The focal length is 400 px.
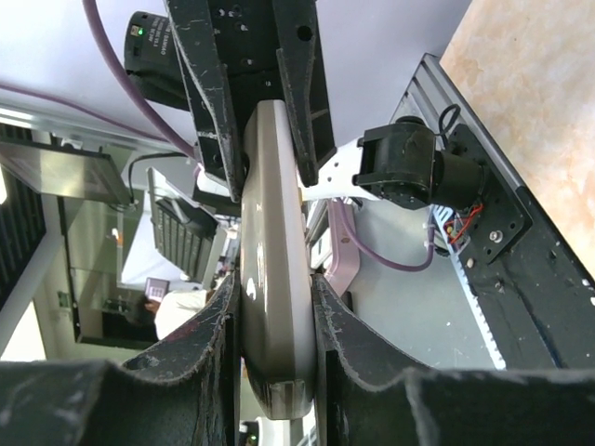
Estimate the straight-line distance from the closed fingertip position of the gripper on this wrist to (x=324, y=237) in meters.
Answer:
0.74

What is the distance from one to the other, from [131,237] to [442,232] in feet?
11.99

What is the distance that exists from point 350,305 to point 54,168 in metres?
0.61

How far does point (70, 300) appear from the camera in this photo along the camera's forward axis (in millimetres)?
4414

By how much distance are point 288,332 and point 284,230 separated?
3.3 cm

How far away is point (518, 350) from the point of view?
0.38 metres

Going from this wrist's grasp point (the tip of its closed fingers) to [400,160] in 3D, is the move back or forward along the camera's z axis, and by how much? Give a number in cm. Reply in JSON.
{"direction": "forward", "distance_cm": 27.4}

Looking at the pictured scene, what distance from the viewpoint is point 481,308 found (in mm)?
442

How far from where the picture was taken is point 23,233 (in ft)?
13.37

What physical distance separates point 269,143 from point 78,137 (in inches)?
28.96

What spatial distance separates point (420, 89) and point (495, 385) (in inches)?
27.99

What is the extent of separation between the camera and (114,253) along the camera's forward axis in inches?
165.99

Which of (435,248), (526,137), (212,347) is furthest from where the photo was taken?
(435,248)

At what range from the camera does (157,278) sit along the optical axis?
3.64 m

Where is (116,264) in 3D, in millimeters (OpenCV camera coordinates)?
(-1923, 439, 4229)

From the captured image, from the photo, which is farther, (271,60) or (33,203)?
(33,203)

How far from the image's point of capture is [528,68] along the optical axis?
1.462 ft

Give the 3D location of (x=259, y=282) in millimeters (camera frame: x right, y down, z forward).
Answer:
(-11, 17, 115)

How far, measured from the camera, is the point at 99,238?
4158mm

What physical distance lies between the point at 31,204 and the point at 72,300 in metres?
1.12

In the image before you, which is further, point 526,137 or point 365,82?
point 365,82

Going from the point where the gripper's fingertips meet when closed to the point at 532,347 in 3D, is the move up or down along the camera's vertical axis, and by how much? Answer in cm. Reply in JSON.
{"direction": "down", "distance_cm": 9.2}

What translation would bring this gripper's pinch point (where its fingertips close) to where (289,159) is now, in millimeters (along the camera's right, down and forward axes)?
(3, -45, 1)

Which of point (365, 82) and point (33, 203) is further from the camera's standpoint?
point (33, 203)

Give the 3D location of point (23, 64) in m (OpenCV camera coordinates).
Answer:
(-0.466, -0.270, 0.671)

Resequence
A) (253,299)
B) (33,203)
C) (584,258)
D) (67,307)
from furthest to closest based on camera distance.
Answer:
(67,307) → (33,203) → (584,258) → (253,299)

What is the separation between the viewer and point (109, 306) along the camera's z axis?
4.42 meters
